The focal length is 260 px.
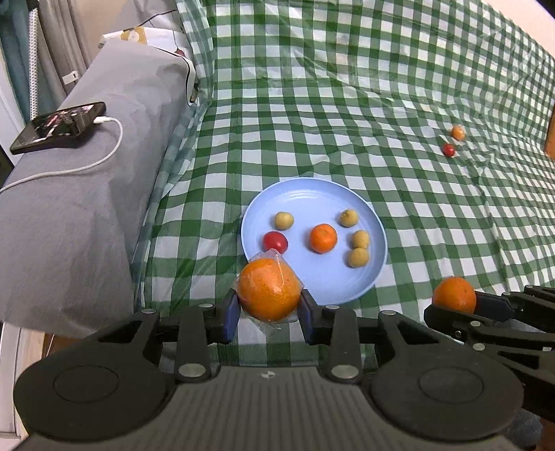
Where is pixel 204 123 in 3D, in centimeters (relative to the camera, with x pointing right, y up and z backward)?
(-14.7, 20.9, -48.7)

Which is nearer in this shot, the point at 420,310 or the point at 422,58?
the point at 420,310

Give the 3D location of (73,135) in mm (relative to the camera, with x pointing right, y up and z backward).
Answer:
(-224, 102, -208)

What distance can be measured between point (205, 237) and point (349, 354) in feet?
0.956

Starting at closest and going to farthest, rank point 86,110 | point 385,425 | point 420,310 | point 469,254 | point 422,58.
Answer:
point 385,425 → point 86,110 → point 420,310 → point 469,254 → point 422,58

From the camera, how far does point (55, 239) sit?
17.4 centimetres

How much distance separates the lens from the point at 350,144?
0.476 m

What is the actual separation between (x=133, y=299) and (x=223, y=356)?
0.415ft

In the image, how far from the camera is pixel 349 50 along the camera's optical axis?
52.5 cm

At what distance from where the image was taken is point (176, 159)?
1.301ft

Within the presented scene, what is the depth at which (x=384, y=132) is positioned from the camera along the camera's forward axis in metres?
0.504

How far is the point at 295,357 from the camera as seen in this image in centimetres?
27.1

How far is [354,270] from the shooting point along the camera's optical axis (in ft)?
1.062

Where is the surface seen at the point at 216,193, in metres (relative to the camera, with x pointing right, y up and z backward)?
(-0.089, 0.047, -0.372)

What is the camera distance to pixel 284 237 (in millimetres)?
325

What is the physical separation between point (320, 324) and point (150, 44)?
63.5 cm

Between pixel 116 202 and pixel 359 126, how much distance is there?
47.5 cm

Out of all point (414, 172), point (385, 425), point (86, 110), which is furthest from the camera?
point (414, 172)

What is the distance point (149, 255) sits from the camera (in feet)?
0.989

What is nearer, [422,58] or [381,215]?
[381,215]

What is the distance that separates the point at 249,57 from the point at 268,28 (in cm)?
8.9

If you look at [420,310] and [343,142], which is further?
[343,142]

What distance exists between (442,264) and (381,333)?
33.5 cm
